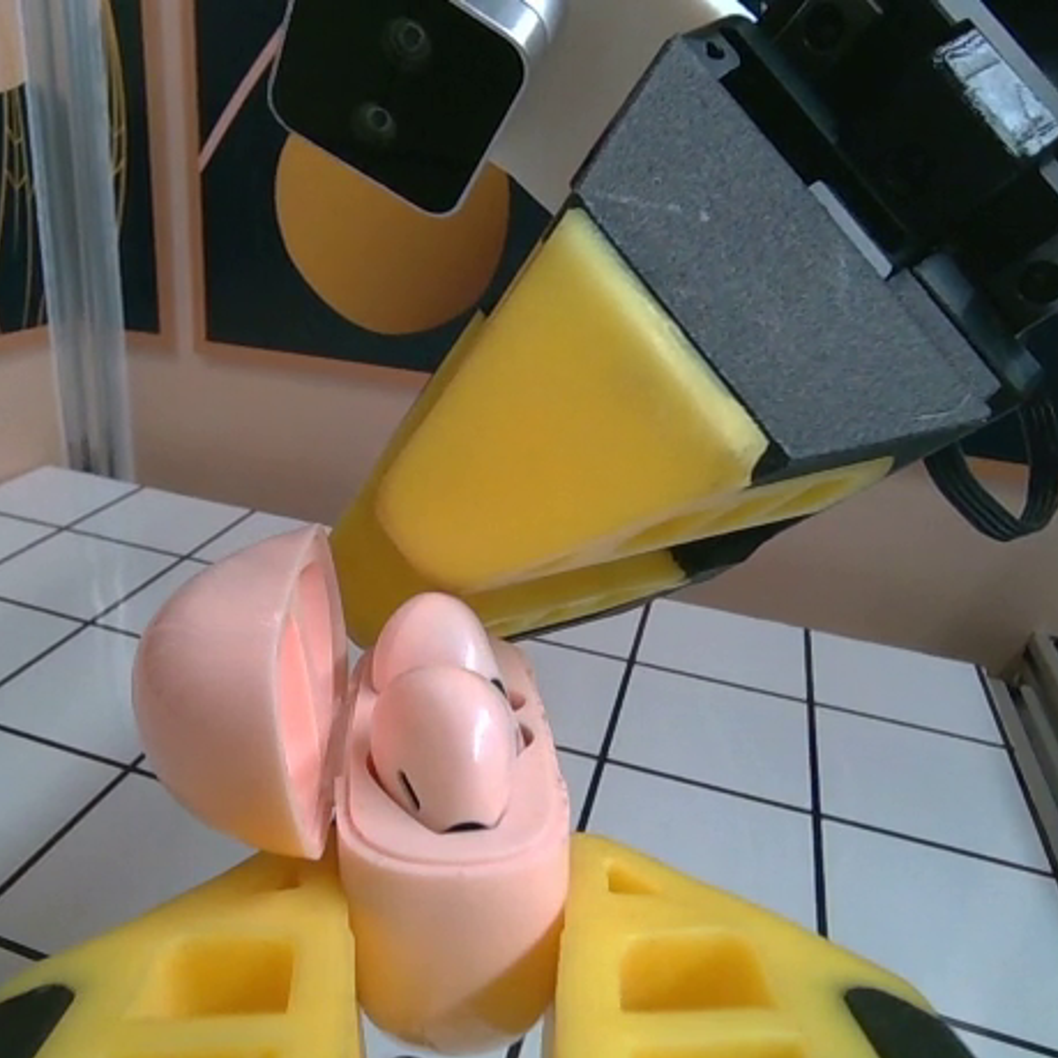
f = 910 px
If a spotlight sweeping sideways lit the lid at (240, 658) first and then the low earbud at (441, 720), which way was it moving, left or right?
right
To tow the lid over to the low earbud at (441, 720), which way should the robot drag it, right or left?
right
